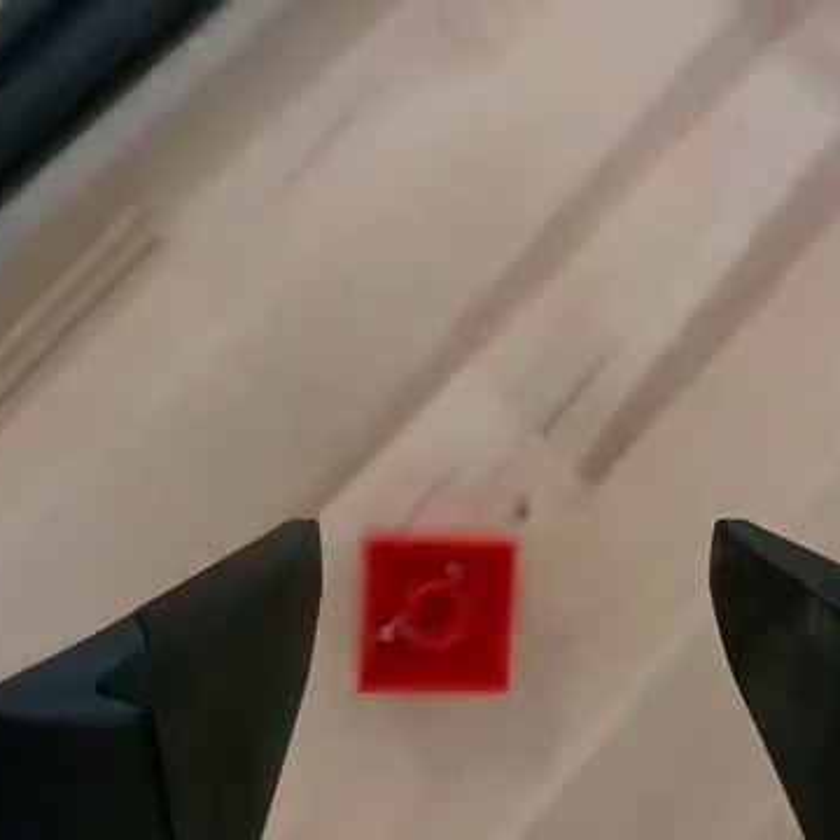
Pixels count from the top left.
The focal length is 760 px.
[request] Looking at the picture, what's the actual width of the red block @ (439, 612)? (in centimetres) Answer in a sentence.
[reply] The physical width of the red block @ (439, 612) comes out to 3.5 cm.
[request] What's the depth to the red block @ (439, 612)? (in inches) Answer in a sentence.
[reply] Along the camera's viewing axis, the red block @ (439, 612) is 6.9 in out.
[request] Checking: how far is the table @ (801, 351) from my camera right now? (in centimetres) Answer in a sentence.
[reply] The distance from the camera to the table @ (801, 351) is 19.2 cm.
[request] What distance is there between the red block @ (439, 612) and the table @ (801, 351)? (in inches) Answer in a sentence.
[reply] The actual distance between the red block @ (439, 612) and the table @ (801, 351) is close to 4.4 in.
